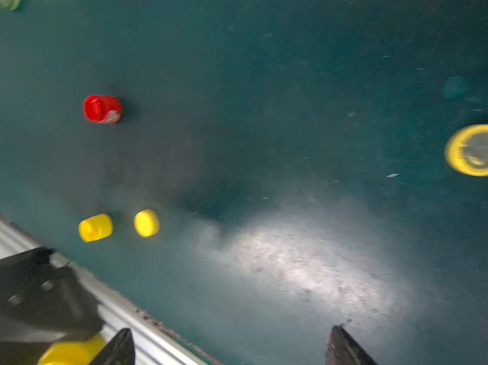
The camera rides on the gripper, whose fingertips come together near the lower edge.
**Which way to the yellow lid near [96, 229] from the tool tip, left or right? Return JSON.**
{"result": "left"}

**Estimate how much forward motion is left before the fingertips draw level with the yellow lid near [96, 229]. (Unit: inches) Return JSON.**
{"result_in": 10.1}

